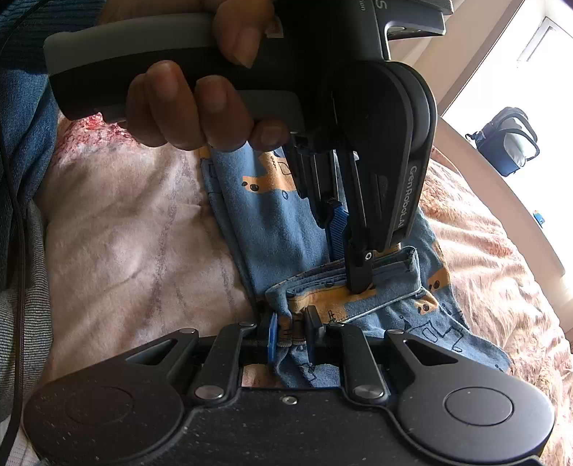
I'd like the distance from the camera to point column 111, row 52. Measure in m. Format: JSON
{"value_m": 0.069}
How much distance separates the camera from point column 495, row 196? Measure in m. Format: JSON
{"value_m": 1.221}
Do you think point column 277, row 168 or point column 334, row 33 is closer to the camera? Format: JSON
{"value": "point column 334, row 33"}
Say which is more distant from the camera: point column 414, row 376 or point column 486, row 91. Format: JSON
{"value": "point column 486, row 91"}
